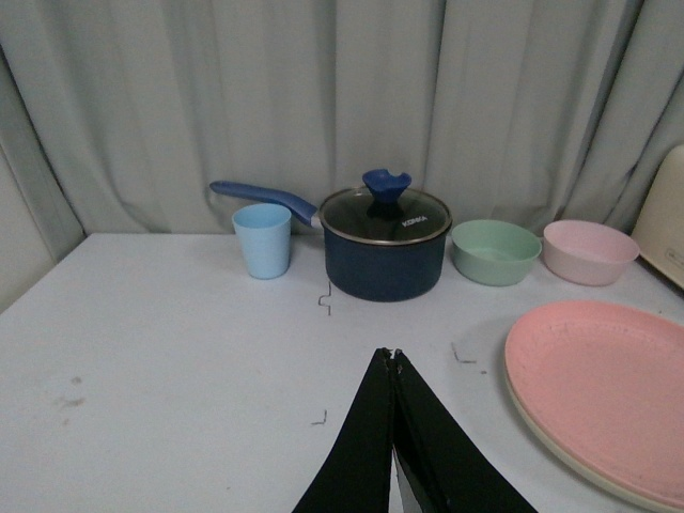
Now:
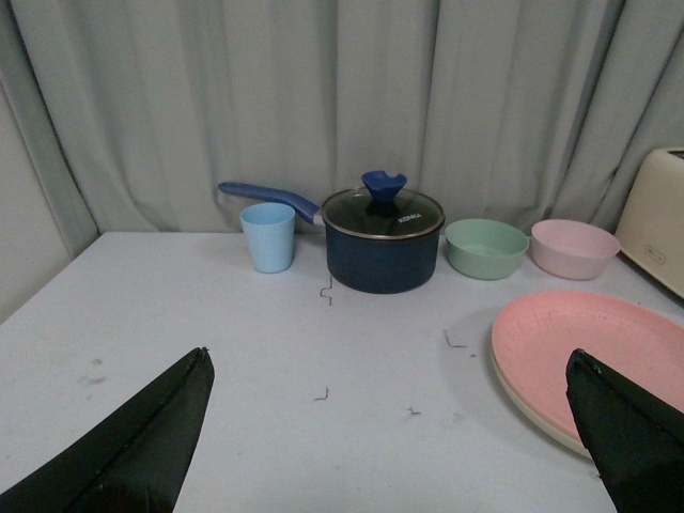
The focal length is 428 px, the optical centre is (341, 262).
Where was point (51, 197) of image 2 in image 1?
[30, 198]
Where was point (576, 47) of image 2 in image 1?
[596, 35]
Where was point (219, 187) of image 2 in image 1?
[211, 187]
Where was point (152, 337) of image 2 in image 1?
[136, 351]
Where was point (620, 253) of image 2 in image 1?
[639, 258]
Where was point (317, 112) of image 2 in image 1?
[315, 106]
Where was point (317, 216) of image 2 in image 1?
[315, 218]
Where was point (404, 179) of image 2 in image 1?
[408, 178]
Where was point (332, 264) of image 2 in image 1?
[332, 270]
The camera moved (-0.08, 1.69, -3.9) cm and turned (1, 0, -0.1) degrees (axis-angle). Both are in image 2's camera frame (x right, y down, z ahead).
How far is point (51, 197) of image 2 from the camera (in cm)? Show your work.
Same point in image 1: (30, 198)
Lens distortion: small
Without the rotation = (30, 198) rotated by (-1, 0, 0.1) degrees = (31, 205)
Parallax in x = 31 - 51 = -20 px
Pixels from centre = 31 - 341 = -310 px
Depth = (focal length * move right - pixels from centre * move ahead) / parallax = (428 * (-0.08) - (-310) * (-3.9)) / (-20) = (-34.24 - 1209) / (-20) = -1243.24 / (-20) = 62.2 cm
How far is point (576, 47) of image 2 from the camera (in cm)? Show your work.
Same point in image 1: (596, 35)
Lens distortion: small
Without the rotation = (596, 35) rotated by (-1, 0, 0.1) degrees = (594, 45)
Parallax in x = 594 - 576 = 18 px
Pixels from centre = 594 - 341 = 253 px
Depth = (focal length * move right - pixels from centre * move ahead) / parallax = (428 * (-0.08) - 253 * (-3.9)) / 18 = (-34.24 - (-986.7)) / 18 = 952.46 / 18 = 52.9 cm
